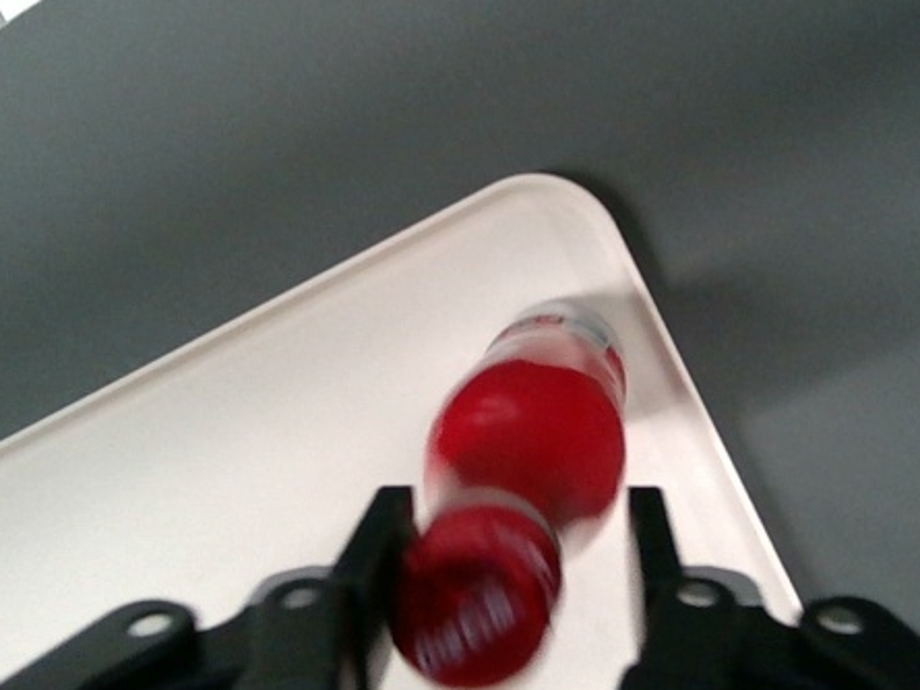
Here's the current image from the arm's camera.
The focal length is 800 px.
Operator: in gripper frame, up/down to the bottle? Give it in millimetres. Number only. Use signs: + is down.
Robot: -14
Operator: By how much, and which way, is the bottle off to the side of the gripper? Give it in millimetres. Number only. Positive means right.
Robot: 3
